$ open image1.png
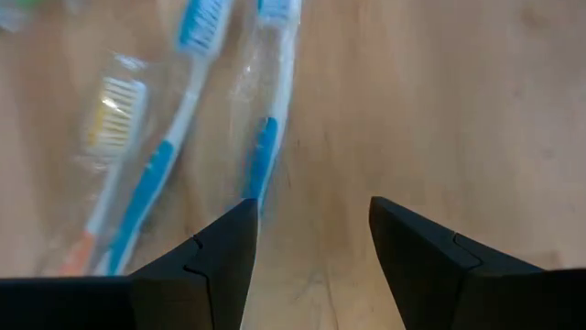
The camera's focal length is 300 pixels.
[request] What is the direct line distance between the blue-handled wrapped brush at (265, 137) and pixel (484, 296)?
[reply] around 84 mm
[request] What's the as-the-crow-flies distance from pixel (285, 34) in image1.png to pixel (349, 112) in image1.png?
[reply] around 39 mm
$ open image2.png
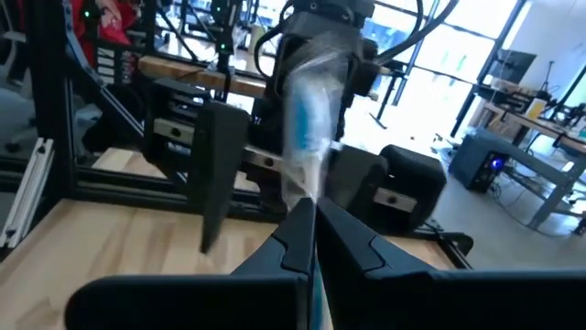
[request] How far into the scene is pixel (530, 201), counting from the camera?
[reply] around 2946 mm
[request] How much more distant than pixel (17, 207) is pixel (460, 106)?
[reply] around 3870 mm
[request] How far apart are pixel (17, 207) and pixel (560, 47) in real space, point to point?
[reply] around 4739 mm
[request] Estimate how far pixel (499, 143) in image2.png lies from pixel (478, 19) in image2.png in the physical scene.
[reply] around 2056 mm
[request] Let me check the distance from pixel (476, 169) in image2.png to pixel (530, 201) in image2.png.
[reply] around 615 mm
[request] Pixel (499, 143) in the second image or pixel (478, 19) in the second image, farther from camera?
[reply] pixel (478, 19) in the second image
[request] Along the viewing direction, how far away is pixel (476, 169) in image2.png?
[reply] around 2987 mm
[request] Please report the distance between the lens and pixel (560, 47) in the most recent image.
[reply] around 3356 mm
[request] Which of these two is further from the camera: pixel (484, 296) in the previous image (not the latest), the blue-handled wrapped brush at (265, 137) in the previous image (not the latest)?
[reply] the blue-handled wrapped brush at (265, 137) in the previous image (not the latest)
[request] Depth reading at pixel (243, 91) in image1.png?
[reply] around 117 mm
